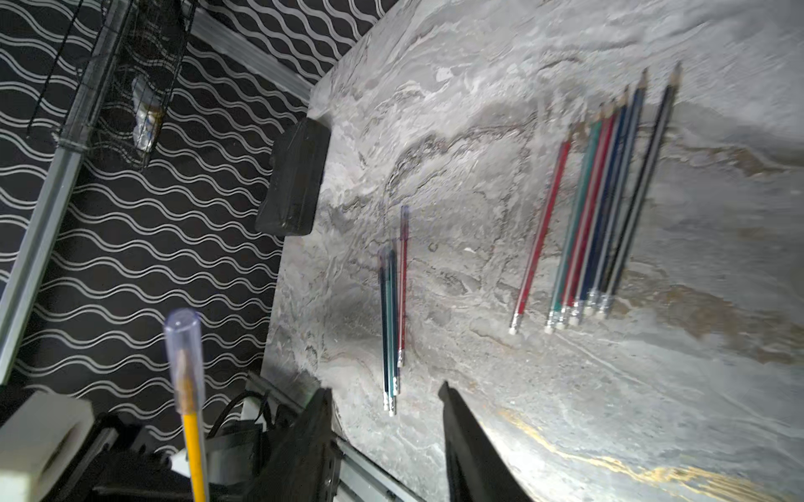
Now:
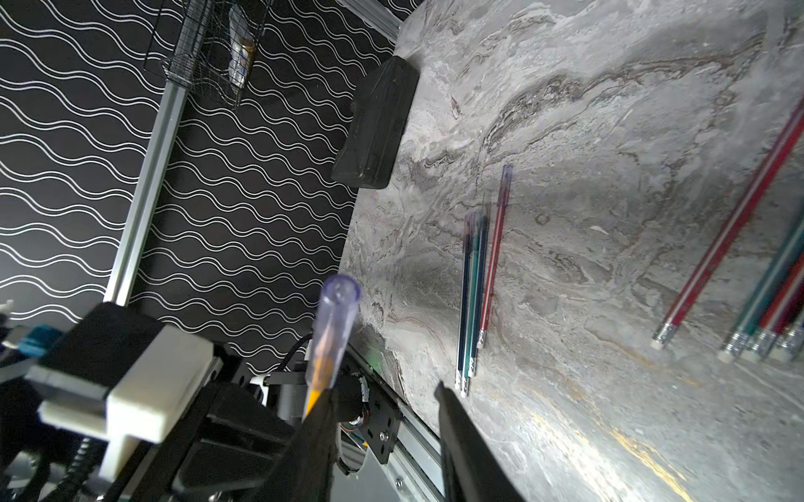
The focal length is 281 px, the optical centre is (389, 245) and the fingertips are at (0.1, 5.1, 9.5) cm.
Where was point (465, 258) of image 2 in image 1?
[381, 288]
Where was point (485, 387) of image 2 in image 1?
[408, 401]
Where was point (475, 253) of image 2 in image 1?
[388, 283]
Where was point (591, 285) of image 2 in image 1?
[470, 294]
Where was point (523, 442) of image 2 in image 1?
[441, 442]
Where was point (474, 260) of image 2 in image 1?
[388, 289]
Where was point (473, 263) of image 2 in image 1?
[387, 292]
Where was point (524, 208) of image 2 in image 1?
[420, 240]
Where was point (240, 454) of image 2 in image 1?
out of view
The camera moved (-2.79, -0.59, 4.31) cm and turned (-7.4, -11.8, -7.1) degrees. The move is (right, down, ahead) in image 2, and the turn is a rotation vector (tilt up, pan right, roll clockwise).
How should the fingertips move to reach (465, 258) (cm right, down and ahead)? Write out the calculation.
Match in image 1: (381, 288)
Lens distortion: small
Corrected for the turn = (381, 288) rotated by (7.4, 11.8, 7.1) degrees = (436, 254)
Parallax in x = 436 − 465 = -29 px
Pixels from centre = 436 − 389 = 47 px
Depth = (focal length × move right − pixels from centre × move ahead) ÷ parallax = (281 × (-2.79) − 47 × 4.31) ÷ (-29) = (-783.99 − 202.57) ÷ (-29) = -986.56 ÷ (-29) = 34.0 cm
Right of the camera = (x − centre x) × depth ÷ focal length = (465 − 389) × 34.0 ÷ 281 = 9.2 cm
Down from the camera = (y − centre y) × depth ÷ focal length = (258 − 245) × 34.0 ÷ 281 = 1.6 cm
From the fingertips = (right, down, depth) − fingertips = (9.2, 1.6, 34.0) − (0.1, 5.1, 9.5) = (9.1, -3.5, 24.5) cm
Is that point where the fingertips would close? no
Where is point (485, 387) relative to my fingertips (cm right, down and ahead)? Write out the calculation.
Match in image 1: (408, 401)
Lens distortion: small
Corrected for the turn = (408, 401) rotated by (7.4, 11.8, 7.1) degrees = (448, 365)
Parallax in x = 448 − 485 = -37 px
Pixels from centre = 448 − 389 = 59 px
Depth = (focal length × move right − pixels from centre × move ahead) ÷ parallax = (281 × (-2.79) − 59 × 4.31) ÷ (-37) = (-783.99 − 254.29) ÷ (-37) = -1038.28 ÷ (-37) = 28.1 cm
Right of the camera ≈ 9.6 cm
Down from the camera ≈ 13.2 cm
From the fingertips = (right, down, depth) − fingertips = (9.6, 13.2, 28.1) − (0.1, 5.1, 9.5) = (9.5, 8.1, 18.6) cm
Is that point where the fingertips would close? no
